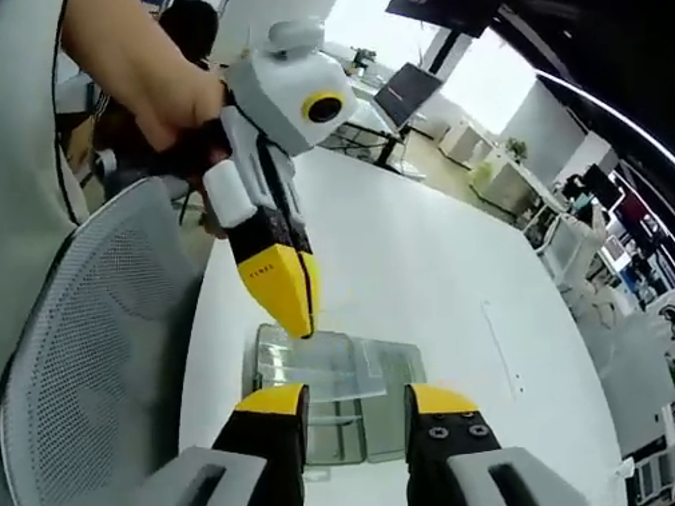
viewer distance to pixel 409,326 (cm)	45.9
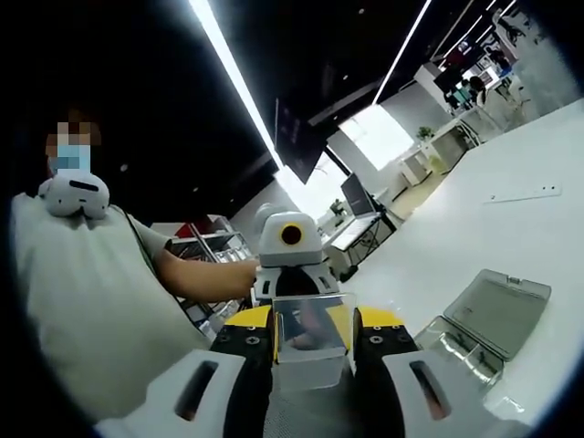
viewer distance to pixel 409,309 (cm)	36.0
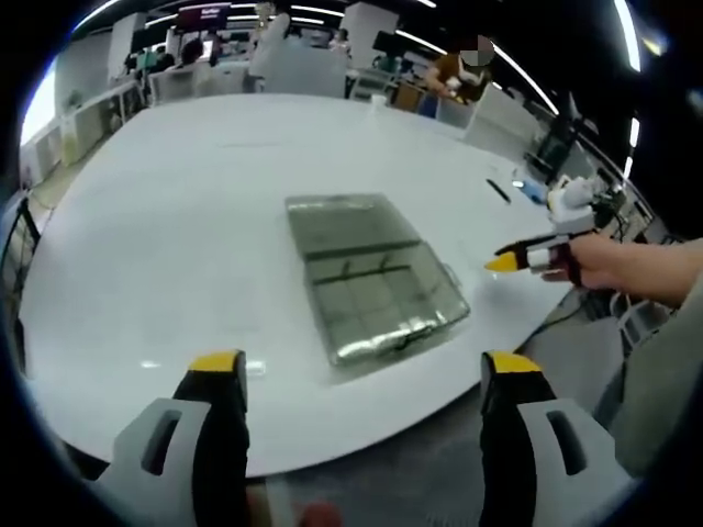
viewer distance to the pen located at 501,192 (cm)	65.7
